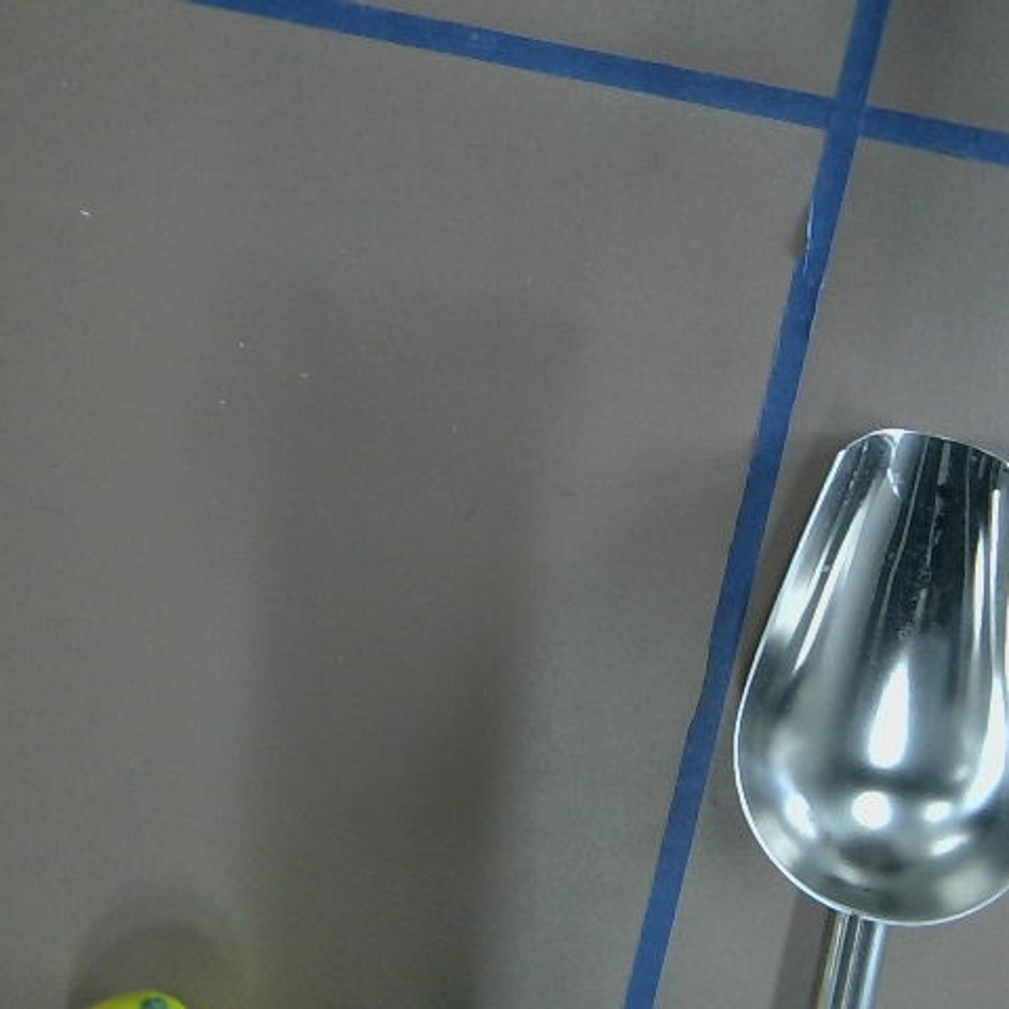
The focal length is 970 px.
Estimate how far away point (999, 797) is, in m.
0.300
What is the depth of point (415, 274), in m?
0.324
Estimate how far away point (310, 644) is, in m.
0.336
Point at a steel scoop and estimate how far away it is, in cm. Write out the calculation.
Pixel: (900, 713)
Endpoints: (898, 431), (898, 923)
Size in the image = 923 - 431 = 492 px
Real size ≈ 15.3 cm
Depth = focal length × real size / size in the image = 970 × 15.3 / 492 = 30.2 cm
